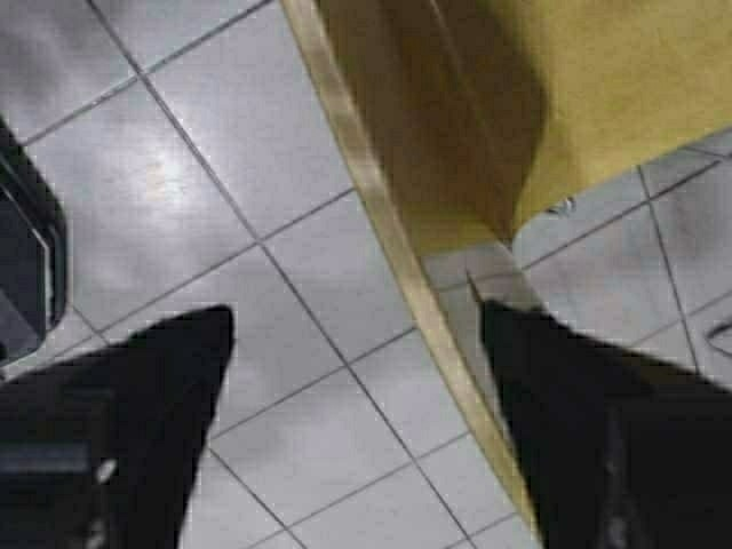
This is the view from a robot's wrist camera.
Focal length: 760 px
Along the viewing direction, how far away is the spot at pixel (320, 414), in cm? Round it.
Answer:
129
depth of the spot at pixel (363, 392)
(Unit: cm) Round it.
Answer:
129
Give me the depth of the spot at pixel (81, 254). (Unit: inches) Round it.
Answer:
42
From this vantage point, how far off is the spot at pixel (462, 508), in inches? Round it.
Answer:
58
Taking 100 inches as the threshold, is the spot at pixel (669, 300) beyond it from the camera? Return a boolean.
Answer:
false
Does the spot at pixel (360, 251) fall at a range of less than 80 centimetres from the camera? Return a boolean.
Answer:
false
